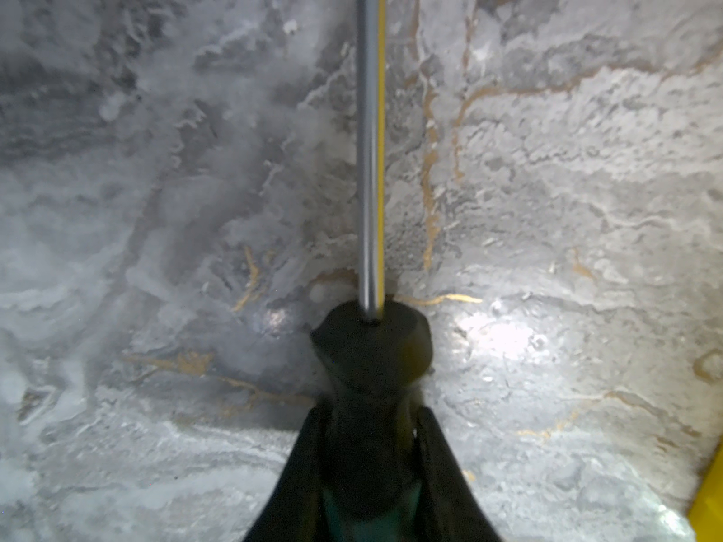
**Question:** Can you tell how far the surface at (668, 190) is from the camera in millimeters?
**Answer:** about 71 mm

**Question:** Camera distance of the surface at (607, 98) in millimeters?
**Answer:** about 66 mm

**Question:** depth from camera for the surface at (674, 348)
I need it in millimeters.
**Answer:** about 85 mm

